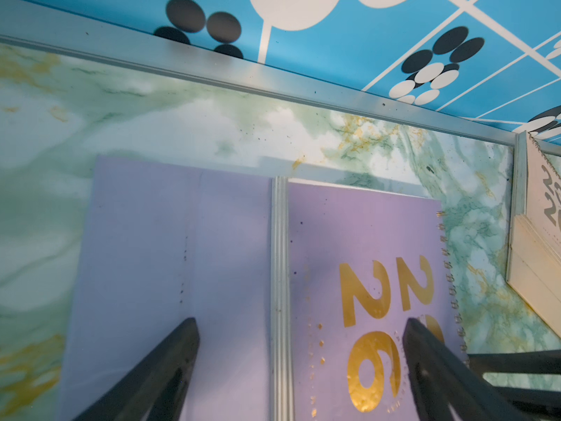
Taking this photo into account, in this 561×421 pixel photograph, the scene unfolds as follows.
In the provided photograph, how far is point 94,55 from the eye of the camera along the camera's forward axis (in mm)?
122

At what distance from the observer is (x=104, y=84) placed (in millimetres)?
111

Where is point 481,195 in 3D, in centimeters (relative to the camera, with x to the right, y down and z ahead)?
(21.4, -1.5, 23.5)

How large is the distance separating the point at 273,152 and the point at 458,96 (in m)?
0.247

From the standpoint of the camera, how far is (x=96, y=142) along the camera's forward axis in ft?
0.348

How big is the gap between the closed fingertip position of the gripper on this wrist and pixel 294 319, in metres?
0.017

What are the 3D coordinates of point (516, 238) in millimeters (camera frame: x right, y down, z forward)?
(260, 29, 242)

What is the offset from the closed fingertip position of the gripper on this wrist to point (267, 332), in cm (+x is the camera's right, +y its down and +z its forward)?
(-1.3, 0.6, 1.3)

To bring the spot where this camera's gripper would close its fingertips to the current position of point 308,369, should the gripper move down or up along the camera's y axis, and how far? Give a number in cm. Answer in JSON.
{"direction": "down", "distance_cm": 2.3}

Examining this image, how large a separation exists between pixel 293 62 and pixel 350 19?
0.048 metres

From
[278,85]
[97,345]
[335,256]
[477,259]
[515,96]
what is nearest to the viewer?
[97,345]

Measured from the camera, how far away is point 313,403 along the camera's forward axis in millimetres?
111

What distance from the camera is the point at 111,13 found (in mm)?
132

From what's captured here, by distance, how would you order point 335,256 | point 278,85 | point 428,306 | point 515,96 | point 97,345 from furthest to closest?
point 515,96, point 278,85, point 428,306, point 335,256, point 97,345

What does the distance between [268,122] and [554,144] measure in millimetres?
615

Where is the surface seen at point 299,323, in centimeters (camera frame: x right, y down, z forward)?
(1.0, 5.0, 11.5)

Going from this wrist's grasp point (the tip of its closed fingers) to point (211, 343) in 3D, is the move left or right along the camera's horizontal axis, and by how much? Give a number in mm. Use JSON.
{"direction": "left", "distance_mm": 35}

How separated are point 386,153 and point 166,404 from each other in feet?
0.624

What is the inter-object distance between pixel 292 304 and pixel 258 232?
36 millimetres

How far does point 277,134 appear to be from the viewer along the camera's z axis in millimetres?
145

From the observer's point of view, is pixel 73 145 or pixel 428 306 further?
pixel 428 306

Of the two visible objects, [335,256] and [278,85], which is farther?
[278,85]

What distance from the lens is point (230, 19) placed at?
0.143 meters

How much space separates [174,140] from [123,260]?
0.183 ft

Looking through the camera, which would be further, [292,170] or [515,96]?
[515,96]

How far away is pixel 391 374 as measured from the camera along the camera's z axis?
13.1 centimetres

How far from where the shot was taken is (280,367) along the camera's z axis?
0.354 ft
